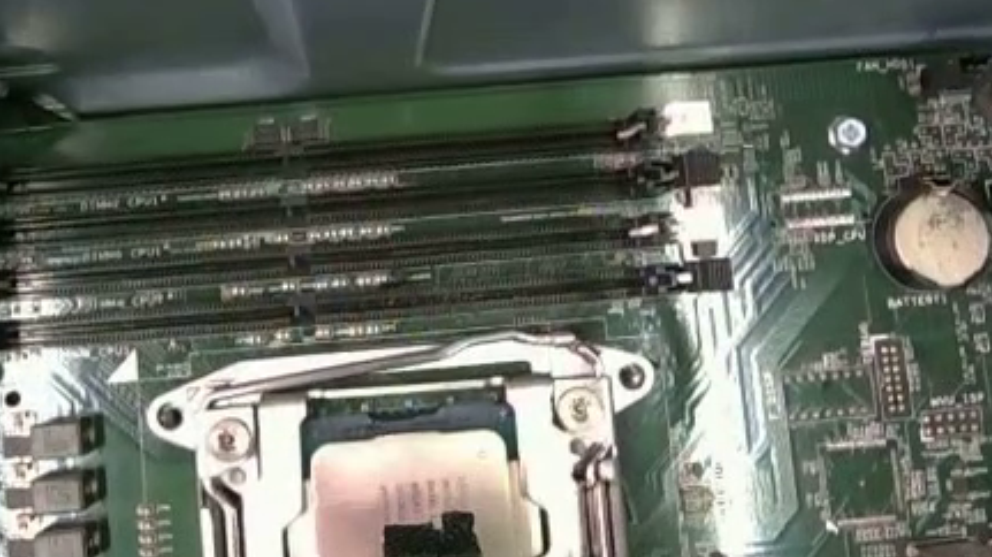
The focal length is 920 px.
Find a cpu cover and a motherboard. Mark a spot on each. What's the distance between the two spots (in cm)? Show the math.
Cpu cover: pixel (252, 507), depth ≈ 17.8 cm
Motherboard: pixel (845, 429), depth ≈ 18.7 cm
Difference in the image plane ≈ 12.2 cm
Depth difference = 18.7 - 17.8 = 0.9 cm
Distance = √(difference in the image plane² + depth difference²) = √(12.2² + 0.9²) = 12.2 cm
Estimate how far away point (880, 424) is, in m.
0.187
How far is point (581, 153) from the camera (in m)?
0.189
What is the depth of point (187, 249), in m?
0.187
